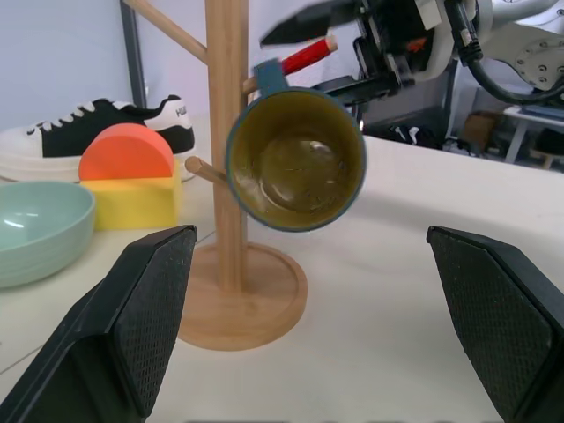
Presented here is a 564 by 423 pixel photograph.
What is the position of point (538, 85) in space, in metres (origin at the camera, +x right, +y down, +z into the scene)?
(0.203, -0.102, 0.273)

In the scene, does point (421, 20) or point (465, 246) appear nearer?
point (465, 246)

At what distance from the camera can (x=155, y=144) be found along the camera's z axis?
1.325 ft

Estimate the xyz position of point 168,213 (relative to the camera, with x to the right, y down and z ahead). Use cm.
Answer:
(-13.3, 0.2, 40.6)

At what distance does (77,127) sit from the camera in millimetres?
466

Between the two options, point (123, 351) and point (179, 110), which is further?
point (179, 110)

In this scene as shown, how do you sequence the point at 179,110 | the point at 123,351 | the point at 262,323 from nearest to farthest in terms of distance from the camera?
the point at 123,351 < the point at 262,323 < the point at 179,110

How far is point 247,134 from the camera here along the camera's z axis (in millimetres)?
215

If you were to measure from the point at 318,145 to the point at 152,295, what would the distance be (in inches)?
7.21

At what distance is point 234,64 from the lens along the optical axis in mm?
226

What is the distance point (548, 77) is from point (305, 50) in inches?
7.68

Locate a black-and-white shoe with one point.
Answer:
[88, 140]

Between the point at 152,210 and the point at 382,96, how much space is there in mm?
279

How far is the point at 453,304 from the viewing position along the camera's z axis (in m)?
0.088

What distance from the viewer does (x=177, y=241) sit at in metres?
0.088

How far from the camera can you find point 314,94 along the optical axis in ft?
0.644

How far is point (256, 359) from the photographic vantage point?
0.256 m

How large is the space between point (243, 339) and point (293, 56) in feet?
0.672
